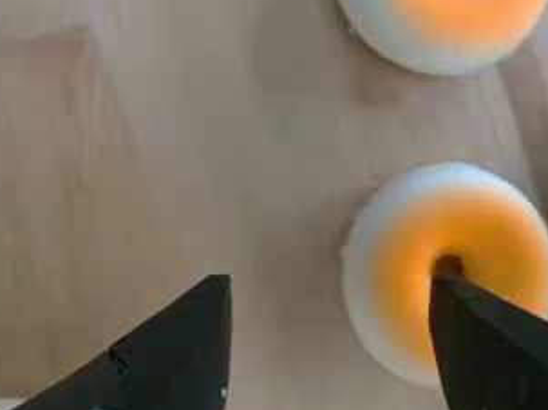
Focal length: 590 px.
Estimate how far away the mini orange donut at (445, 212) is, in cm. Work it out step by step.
Physical size ~ 4.5 cm
Opposite edges: (352, 319), (535, 210)
Size in pixels = sqrt((535 - 352)**2 + (319 - 210)**2) = 213 px
Distance from the camera = focal length * physical size / size in pixels = 590 * 4.5 / 213 = 12.5 cm
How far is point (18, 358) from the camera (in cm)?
11.9
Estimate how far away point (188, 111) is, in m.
0.124
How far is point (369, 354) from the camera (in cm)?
13.5
